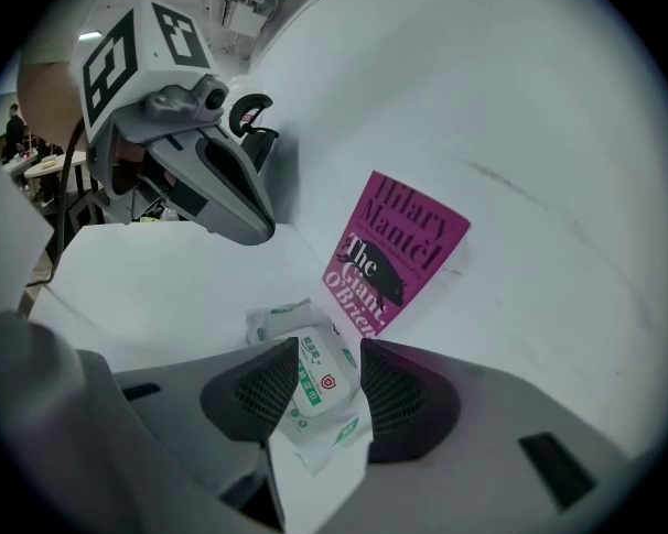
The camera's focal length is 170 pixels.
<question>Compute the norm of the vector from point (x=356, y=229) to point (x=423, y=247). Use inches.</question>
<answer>4.6</answer>
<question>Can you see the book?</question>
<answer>Yes</answer>
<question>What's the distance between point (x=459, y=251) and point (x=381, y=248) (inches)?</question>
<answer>4.1</answer>
